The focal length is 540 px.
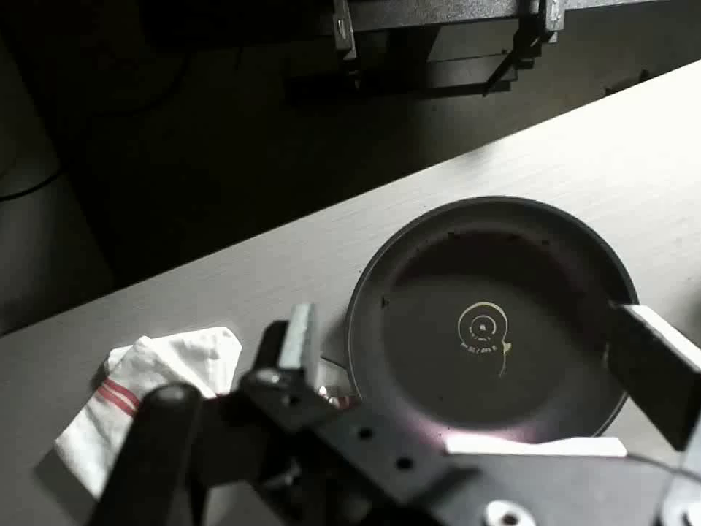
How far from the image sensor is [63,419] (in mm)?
682

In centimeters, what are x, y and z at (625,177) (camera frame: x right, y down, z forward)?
(30.9, -9.5, 59.6)

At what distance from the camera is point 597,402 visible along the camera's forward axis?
56.9cm

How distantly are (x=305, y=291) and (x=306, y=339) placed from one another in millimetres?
501

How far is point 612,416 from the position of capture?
0.55 m

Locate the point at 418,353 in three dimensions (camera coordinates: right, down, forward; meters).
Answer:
(0.079, 0.106, 0.626)

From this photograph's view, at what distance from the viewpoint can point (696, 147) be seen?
586 millimetres

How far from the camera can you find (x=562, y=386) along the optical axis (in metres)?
0.61

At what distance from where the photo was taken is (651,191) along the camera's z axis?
23.45 inches

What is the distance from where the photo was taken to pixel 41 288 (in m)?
1.25

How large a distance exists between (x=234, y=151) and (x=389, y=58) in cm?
50.0

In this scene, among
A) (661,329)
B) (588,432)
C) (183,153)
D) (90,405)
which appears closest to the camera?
(661,329)

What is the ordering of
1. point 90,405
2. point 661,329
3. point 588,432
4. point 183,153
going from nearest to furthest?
point 661,329
point 588,432
point 90,405
point 183,153

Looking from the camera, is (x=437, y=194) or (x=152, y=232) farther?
(x=152, y=232)

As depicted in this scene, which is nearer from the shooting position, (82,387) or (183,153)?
(82,387)

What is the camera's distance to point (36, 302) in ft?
3.99

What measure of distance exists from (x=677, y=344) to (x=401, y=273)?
47.9 cm

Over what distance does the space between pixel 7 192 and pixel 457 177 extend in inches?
42.90

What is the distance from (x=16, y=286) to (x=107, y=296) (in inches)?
25.98

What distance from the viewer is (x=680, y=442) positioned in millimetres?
125

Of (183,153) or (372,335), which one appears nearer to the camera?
(372,335)

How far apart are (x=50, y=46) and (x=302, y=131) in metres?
0.73

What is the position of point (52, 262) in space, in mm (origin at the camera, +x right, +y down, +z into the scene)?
(-726, -1, 1322)
